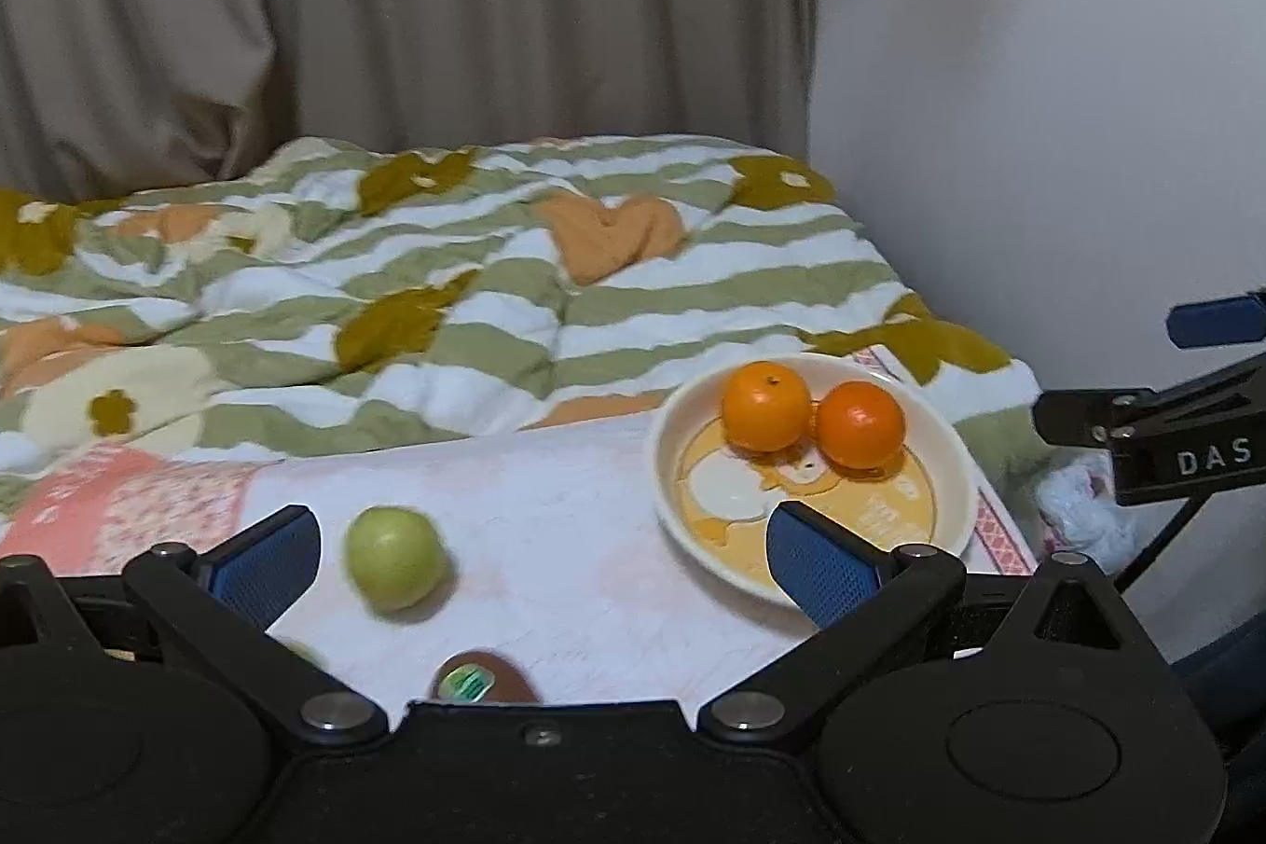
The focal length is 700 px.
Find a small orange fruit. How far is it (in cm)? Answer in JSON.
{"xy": [763, 403], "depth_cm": 40.0}
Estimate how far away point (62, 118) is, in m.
1.15
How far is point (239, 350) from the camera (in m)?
0.82
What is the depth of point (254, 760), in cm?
5.1
